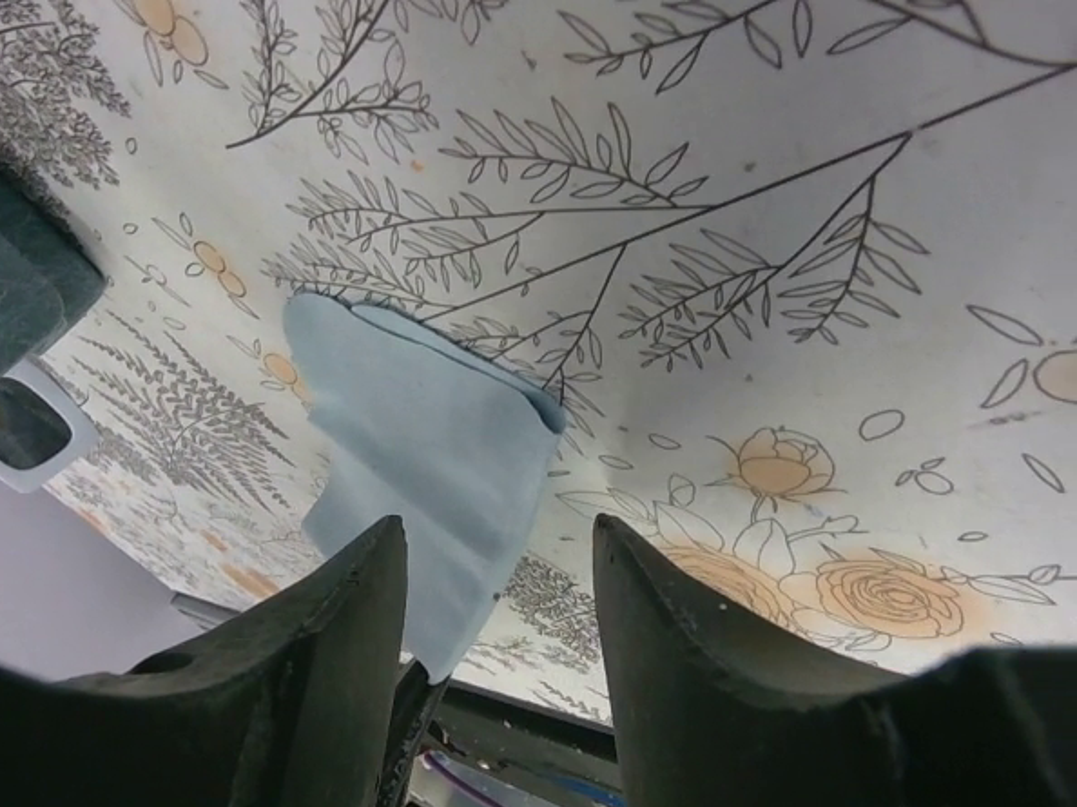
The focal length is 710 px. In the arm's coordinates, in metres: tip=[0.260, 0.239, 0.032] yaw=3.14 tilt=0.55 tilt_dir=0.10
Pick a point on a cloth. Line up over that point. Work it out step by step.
Cloth: pixel (443, 439)
Where the gripper would land: (544, 465)
Offset right in the picture ≈ -0.027 m
Offset up in the picture ≈ -0.007 m, ignoring height (the point only appears above the landing spot because of the viewpoint)
Picture right, in the arm's axes = (cos(yaw), sin(yaw)) = (cos(3.14), sin(3.14)) = (-1.000, 0.002)
Picture up, in the arm's axes = (-sin(yaw), cos(yaw)) = (-0.002, -1.000)
Move = offset right × picture right + offset up × picture up = -0.027 × (-1.000, 0.002) + (-0.007) × (-0.002, -1.000) = (0.027, 0.007) m
New position = tip + move = (0.260, 0.239) + (0.027, 0.007) = (0.287, 0.246) m
Distance to move = √(0.027² + 0.007²) = 0.028 m
Lined up already (within 0.02 m)? 0.028 ≥ 0.02, so no
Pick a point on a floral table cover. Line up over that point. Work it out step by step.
Floral table cover: pixel (769, 231)
Where the gripper would land: (544, 465)
Offset right in the picture ≈ 0.030 m
Offset up in the picture ≈ 0.073 m
Picture right, in the arm's axes = (cos(yaw), sin(yaw)) = (cos(3.14), sin(3.14)) = (-1.000, 0.002)
Picture up, in the arm's axes = (-sin(yaw), cos(yaw)) = (-0.002, -1.000)
Move = offset right × picture right + offset up × picture up = 0.030 × (-1.000, 0.002) + 0.073 × (-0.002, -1.000) = (-0.030, -0.073) m
New position = tip + move = (0.260, 0.239) + (-0.030, -0.073) = (0.230, 0.166) m
Distance to move = √((-0.030)² + (-0.073)²) = 0.079 m
Lined up already (within 0.02 m)? 0.079 ≥ 0.02, so no
